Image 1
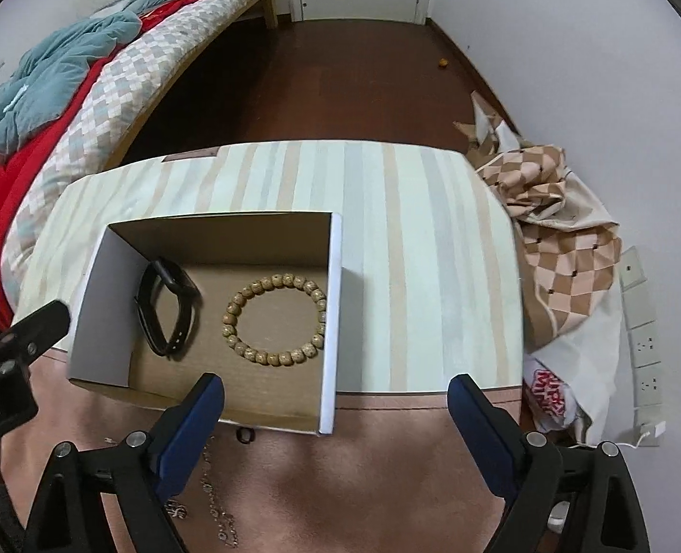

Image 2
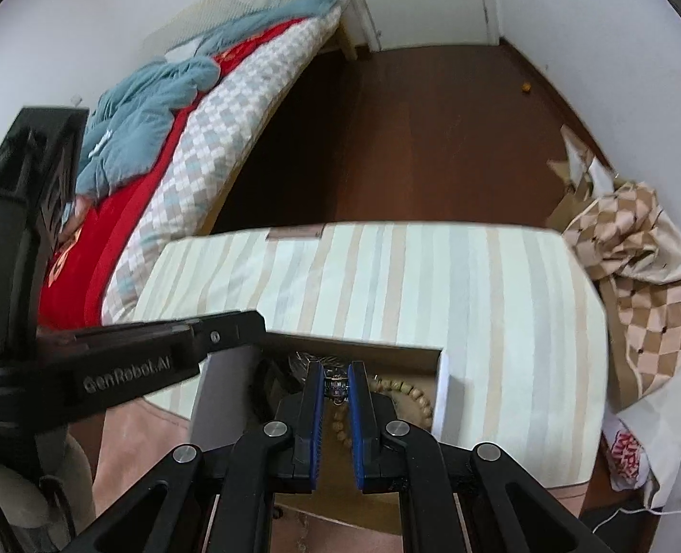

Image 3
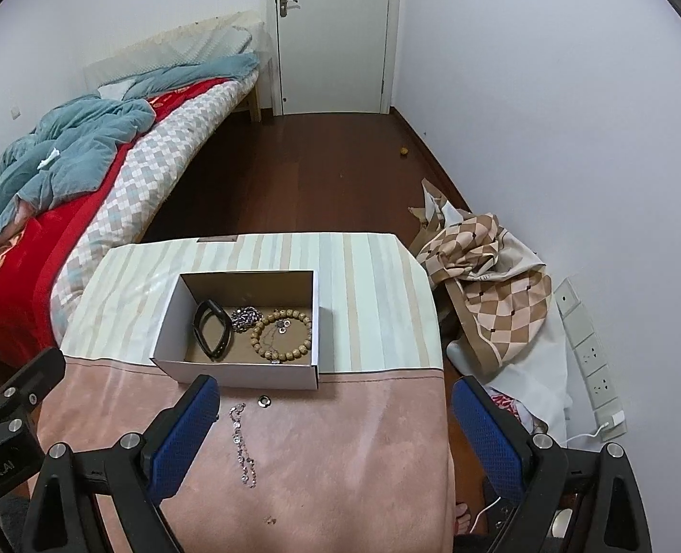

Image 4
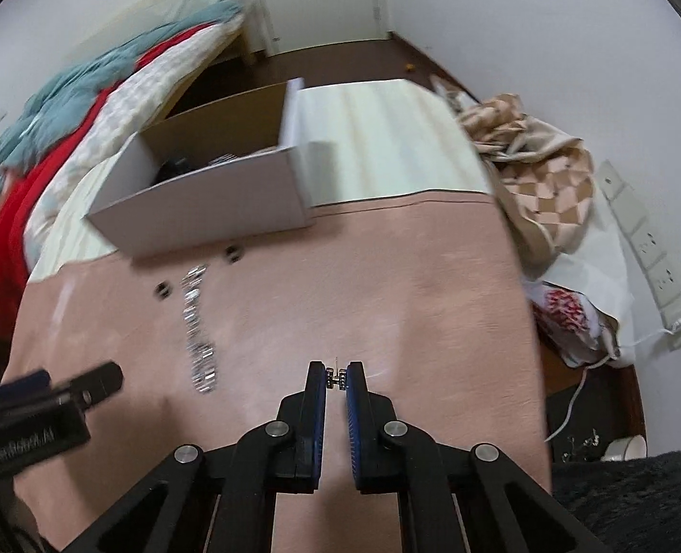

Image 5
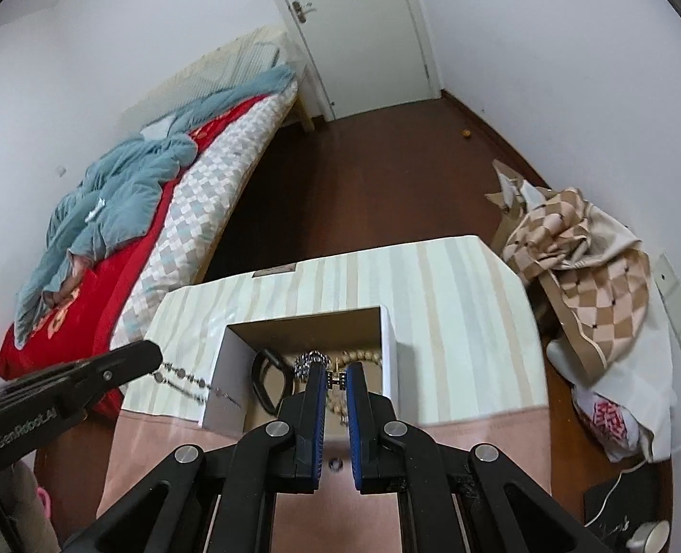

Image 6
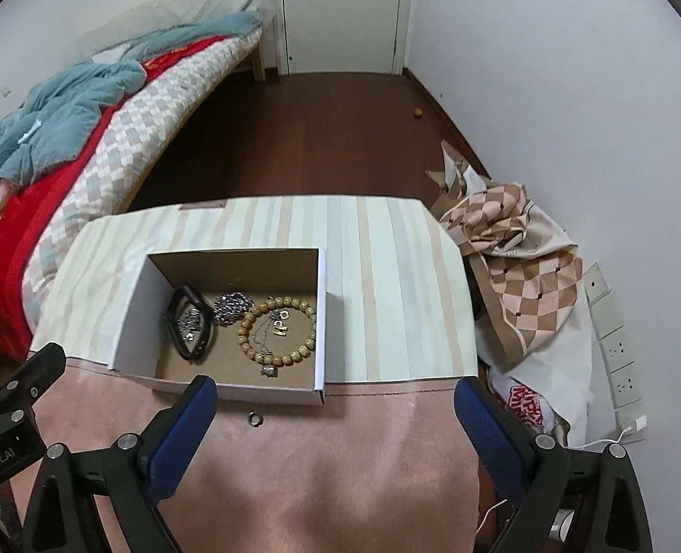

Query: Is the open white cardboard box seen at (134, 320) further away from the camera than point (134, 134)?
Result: No.
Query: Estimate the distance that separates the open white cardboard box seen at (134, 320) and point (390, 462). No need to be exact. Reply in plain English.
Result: The Euclidean distance from the open white cardboard box seen at (134, 320) to point (390, 462) measures 26 centimetres.
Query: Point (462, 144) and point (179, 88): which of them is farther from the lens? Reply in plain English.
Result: Of point (462, 144) and point (179, 88), the camera is farther from point (462, 144).
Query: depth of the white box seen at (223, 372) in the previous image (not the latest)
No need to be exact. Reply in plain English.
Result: Along the camera's viewing axis, the white box seen at (223, 372) in the previous image (not the latest) is 28 centimetres out.
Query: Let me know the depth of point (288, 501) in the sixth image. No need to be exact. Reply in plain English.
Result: The z-distance from the camera to point (288, 501) in the sixth image is 19 centimetres.
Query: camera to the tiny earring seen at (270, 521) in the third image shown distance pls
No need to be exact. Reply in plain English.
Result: The z-distance from the camera to the tiny earring seen at (270, 521) in the third image shown is 21 centimetres.
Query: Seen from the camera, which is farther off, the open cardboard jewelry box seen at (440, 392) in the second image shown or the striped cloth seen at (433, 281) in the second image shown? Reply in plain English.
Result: Depth comparison of the open cardboard jewelry box seen at (440, 392) in the second image shown and the striped cloth seen at (433, 281) in the second image shown: the farther is the striped cloth.
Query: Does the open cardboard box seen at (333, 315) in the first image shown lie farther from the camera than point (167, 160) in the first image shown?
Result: No.
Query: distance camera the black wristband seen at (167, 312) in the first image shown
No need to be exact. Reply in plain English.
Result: The photo places the black wristband seen at (167, 312) in the first image shown at a depth of 21 centimetres.
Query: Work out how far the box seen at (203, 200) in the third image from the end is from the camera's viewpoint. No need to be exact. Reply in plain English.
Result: The camera depth at the box seen at (203, 200) in the third image from the end is 18 centimetres.
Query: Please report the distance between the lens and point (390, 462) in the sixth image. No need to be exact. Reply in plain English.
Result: Point (390, 462) in the sixth image has a depth from the camera of 21 centimetres.
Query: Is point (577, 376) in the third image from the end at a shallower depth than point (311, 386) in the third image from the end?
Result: No.
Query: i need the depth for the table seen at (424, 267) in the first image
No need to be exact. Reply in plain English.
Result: From the look of it, the table seen at (424, 267) in the first image is 23 centimetres from the camera.
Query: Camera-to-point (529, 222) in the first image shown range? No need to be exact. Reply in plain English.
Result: The camera depth at point (529, 222) in the first image shown is 53 centimetres.
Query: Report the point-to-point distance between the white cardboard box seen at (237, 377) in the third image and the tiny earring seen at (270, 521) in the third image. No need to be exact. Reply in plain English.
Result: The distance of the white cardboard box seen at (237, 377) in the third image from the tiny earring seen at (270, 521) in the third image is about 16 centimetres.
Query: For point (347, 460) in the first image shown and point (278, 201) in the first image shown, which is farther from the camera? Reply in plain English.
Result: Of point (347, 460) in the first image shown and point (278, 201) in the first image shown, the one with the larger depth is point (278, 201) in the first image shown.
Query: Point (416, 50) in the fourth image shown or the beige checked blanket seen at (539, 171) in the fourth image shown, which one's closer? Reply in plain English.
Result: Of the beige checked blanket seen at (539, 171) in the fourth image shown and point (416, 50) in the fourth image shown, nearest the camera position is the beige checked blanket seen at (539, 171) in the fourth image shown.
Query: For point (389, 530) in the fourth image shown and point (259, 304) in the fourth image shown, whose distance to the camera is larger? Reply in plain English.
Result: Of point (389, 530) in the fourth image shown and point (259, 304) in the fourth image shown, the one farther from the camera is point (259, 304) in the fourth image shown.
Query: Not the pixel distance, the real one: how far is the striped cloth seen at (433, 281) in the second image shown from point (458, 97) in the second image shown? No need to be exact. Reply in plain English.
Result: The straight-line distance between the striped cloth seen at (433, 281) in the second image shown and point (458, 97) in the second image shown is 128 centimetres.
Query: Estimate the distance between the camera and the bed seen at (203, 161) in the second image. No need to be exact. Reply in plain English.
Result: In camera coordinates, the bed seen at (203, 161) in the second image has a depth of 52 centimetres.
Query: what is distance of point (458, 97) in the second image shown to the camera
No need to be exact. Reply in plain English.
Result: Point (458, 97) in the second image shown sits 111 centimetres from the camera.
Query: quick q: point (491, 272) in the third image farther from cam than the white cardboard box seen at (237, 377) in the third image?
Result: Yes.
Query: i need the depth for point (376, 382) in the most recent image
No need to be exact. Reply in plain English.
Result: The camera sees point (376, 382) in the most recent image at a depth of 26 centimetres.
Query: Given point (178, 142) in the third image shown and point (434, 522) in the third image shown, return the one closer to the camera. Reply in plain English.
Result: Between point (434, 522) in the third image shown and point (178, 142) in the third image shown, the nearer to the camera turns out to be point (434, 522) in the third image shown.
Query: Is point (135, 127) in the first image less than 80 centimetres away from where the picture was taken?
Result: Yes.
